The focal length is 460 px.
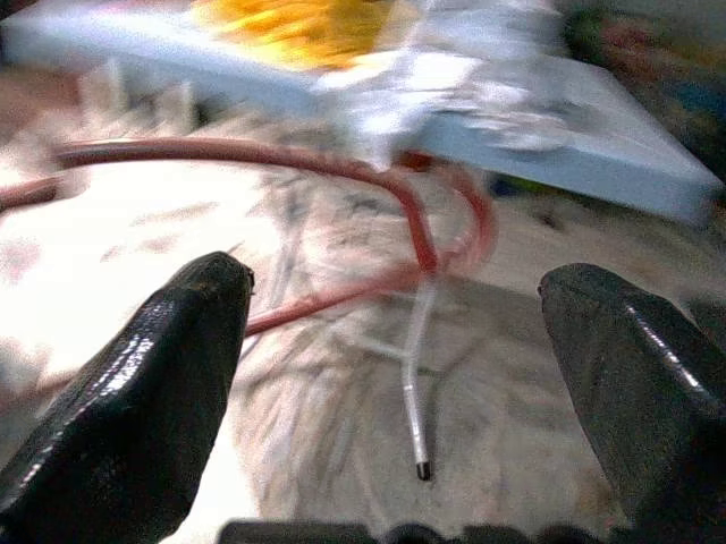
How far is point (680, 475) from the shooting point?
0.207ft

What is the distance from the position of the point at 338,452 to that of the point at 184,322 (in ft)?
3.257

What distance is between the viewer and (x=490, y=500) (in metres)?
0.924

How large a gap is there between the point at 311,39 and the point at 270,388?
0.798 m

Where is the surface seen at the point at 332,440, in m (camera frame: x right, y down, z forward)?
(-0.064, 0.381, 1.004)

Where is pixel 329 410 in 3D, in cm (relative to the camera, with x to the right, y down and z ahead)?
(-7.6, 33.7, 107.0)

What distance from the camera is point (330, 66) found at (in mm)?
558

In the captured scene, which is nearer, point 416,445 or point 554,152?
point 554,152

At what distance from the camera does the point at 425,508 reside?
2.936 ft

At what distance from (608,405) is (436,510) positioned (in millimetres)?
939

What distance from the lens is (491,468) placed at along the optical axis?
38.79 inches

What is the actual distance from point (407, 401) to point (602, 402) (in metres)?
0.957

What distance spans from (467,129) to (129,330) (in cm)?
46.3

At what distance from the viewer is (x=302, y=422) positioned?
3.397 ft

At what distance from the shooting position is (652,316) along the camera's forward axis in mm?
71

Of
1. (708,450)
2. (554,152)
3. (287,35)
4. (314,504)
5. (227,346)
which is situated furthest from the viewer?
(314,504)

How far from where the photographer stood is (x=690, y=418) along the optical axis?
61mm

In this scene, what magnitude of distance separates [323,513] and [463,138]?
0.741 metres

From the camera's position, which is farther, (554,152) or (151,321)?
(554,152)

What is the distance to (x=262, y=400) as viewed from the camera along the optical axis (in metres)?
1.075

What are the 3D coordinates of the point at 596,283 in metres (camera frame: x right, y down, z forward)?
(0.044, 0.003, 0.087)

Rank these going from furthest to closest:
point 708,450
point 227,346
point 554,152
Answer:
point 554,152, point 227,346, point 708,450

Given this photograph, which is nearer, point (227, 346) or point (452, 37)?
point (227, 346)
